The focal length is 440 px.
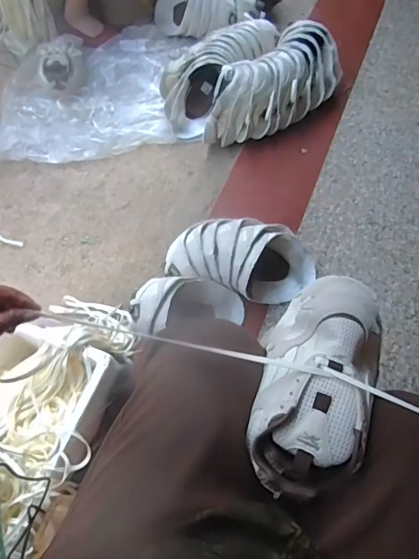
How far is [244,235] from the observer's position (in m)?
0.91

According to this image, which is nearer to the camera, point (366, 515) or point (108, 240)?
point (366, 515)

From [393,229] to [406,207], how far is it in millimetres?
84

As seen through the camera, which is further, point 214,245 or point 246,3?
point 246,3

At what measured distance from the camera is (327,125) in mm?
1228

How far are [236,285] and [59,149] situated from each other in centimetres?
70.0

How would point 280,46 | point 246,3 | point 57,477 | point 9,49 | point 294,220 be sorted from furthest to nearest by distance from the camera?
1. point 9,49
2. point 246,3
3. point 280,46
4. point 294,220
5. point 57,477

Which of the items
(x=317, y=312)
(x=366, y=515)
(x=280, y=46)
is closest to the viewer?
(x=366, y=515)

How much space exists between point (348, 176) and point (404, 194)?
5.96 inches

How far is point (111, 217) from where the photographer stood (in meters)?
1.14

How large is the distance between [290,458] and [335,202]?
2.639ft

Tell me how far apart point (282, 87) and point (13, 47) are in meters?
1.03

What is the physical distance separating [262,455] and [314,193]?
0.81m

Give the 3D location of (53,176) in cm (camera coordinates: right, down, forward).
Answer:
(-43.7, -28.9, 122.0)

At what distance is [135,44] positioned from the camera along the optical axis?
142.3 centimetres

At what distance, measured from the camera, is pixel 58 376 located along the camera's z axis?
0.76 metres

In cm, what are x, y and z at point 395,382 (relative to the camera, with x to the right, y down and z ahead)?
(38.5, 21.3, 90.5)

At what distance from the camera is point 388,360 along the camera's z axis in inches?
36.56

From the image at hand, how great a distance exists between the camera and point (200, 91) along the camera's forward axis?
49.34 inches

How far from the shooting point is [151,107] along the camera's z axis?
1.29m

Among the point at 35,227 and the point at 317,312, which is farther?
the point at 35,227

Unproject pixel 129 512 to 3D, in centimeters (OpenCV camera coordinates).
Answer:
(-7.4, 21.7, 40.5)

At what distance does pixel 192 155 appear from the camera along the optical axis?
1207 millimetres
